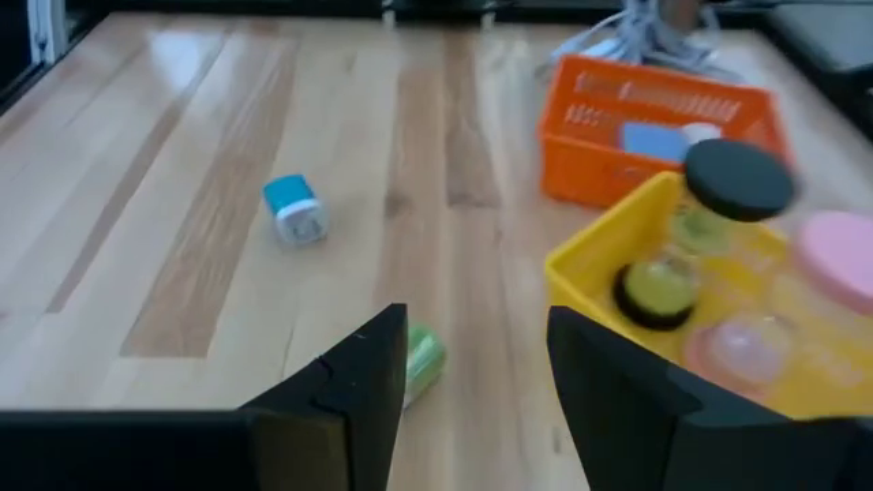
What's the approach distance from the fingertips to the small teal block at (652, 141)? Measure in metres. about 0.227 metres
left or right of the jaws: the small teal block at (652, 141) right
